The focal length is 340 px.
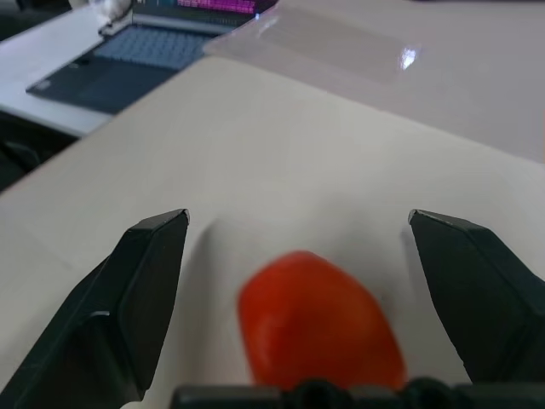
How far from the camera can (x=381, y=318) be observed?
0.082 metres

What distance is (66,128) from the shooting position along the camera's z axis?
0.367 m

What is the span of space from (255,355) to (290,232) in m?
0.050

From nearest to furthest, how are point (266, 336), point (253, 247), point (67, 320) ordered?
1. point (67, 320)
2. point (266, 336)
3. point (253, 247)

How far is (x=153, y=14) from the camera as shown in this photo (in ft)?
1.810

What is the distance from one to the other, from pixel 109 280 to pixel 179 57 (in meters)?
0.470

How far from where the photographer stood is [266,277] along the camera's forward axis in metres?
0.093

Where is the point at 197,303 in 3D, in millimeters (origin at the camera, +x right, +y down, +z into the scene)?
(-22, 30, 102)

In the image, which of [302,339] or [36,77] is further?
[36,77]

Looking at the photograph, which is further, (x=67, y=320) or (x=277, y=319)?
(x=277, y=319)

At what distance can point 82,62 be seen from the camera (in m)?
0.457

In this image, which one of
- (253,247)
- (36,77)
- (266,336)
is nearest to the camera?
(266,336)

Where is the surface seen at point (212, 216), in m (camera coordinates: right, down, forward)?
(-0.022, 0.004, 0.124)

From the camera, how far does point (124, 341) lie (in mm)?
61

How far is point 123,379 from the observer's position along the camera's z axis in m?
0.065

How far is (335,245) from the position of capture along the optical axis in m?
0.115

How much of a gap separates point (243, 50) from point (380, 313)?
0.187m

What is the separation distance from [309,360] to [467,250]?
1.69 inches

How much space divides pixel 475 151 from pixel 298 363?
0.423 ft

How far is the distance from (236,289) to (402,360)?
0.051 m

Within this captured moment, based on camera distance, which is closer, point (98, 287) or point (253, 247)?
point (98, 287)

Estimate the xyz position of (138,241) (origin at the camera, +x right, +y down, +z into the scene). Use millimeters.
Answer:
(-29, 8, 72)

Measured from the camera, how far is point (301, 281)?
0.283 feet
